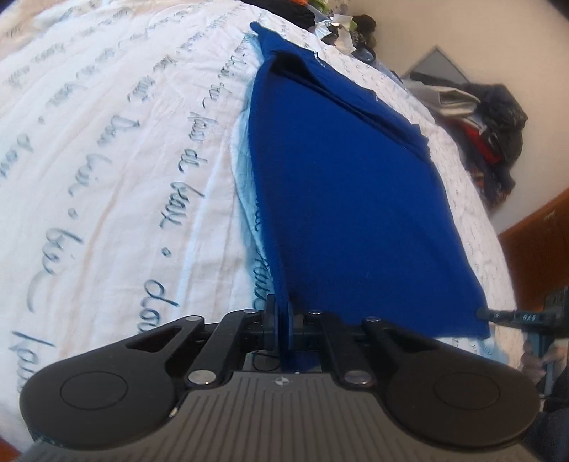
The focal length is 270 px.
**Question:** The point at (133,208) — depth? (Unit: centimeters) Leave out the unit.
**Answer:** 13

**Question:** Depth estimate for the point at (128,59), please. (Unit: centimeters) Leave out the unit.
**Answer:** 18

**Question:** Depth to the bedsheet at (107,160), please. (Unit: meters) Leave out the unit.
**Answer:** 0.13

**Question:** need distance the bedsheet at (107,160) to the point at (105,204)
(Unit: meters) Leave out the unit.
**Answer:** 0.03

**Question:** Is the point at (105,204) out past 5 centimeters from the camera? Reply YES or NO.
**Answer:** YES

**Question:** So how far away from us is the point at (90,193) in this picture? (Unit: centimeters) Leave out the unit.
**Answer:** 12

